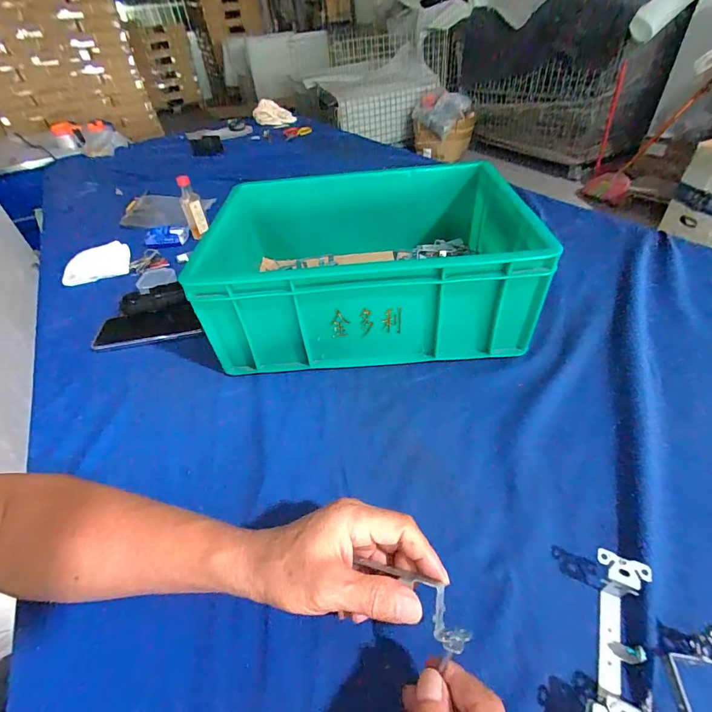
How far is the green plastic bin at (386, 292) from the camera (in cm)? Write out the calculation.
Opposite edges: (178, 278), (562, 251)
Actual size ≈ 55.2 cm
Size in pixels = √((562 - 178)² + (278 - 251)²) = 385 px
Focal length ≈ 380 px
Distance from the camera = focal length · actual size / size in pixels = 380 · 55.2 / 385 = 54.5 cm
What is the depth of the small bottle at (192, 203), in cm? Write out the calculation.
Opposite edges: (179, 175), (201, 237)
Actual size ≈ 13.6 cm
Size in pixels = √((201 - 179)² + (237 - 175)²) = 66 px
Distance from the camera = focal length · actual size / size in pixels = 380 · 13.6 / 66 = 78.3 cm
